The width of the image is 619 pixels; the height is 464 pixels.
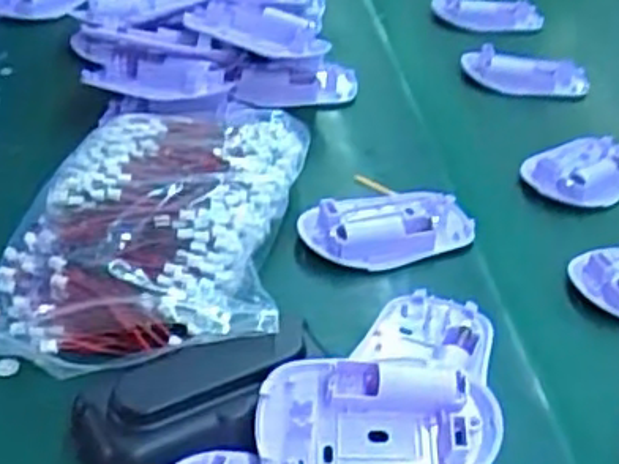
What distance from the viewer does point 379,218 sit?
0.474m

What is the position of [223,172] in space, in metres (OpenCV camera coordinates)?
(-0.044, -0.030, 0.449)

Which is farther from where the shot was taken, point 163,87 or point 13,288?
point 163,87

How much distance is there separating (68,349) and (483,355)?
0.188 m

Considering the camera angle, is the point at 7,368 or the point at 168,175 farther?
the point at 168,175

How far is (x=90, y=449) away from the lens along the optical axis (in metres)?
0.356

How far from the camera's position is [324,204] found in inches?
18.76

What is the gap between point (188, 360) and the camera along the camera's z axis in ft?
1.235

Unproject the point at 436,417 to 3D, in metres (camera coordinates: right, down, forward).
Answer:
(0.051, 0.075, 0.354)

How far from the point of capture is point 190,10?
1.938ft

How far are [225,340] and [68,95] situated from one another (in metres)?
0.272

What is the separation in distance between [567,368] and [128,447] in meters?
0.210

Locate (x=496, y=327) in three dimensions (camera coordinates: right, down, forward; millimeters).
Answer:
(91, 46, 423)

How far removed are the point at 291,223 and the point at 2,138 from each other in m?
0.207

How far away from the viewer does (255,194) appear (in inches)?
17.83

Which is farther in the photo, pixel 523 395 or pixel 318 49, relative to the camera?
pixel 318 49

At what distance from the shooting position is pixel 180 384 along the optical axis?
36.2cm

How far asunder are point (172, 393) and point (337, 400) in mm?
66

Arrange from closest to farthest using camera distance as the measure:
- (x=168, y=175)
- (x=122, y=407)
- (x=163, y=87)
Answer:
(x=122, y=407) → (x=168, y=175) → (x=163, y=87)

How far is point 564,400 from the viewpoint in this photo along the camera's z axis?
40.5cm

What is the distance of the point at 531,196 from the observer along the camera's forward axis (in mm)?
533

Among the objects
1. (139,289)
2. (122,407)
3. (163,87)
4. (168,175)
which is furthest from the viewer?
(163,87)

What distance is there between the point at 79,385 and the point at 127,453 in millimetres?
52
